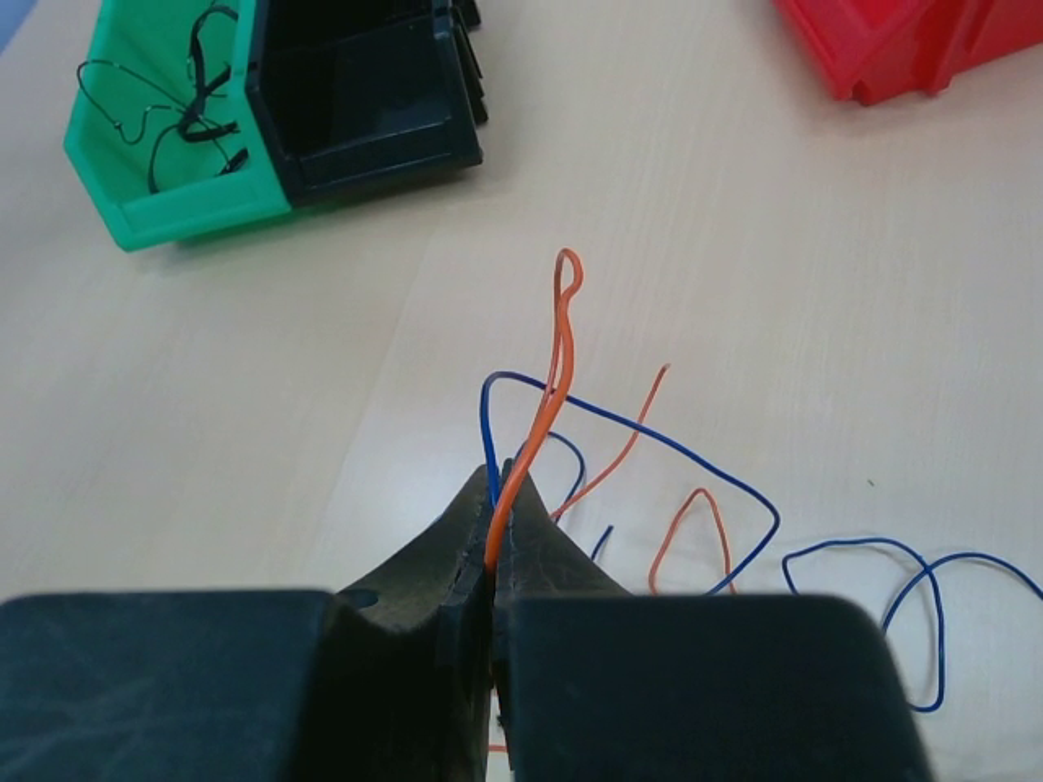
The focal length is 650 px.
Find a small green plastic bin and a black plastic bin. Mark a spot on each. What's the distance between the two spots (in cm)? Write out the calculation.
Small green plastic bin: pixel (142, 36), depth ≈ 43.9 cm
Black plastic bin: pixel (364, 88), depth ≈ 44.0 cm
Offset across the image ≈ 15.8 cm
Depth offset = 44.0 - 43.9 = 0.1 cm
Total distance = √(offset across the image² + depth offset²) = √(15.8² + 0.1²) = 15.8 cm
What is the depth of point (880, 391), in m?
0.28
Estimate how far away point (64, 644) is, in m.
0.03
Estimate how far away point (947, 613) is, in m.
0.25
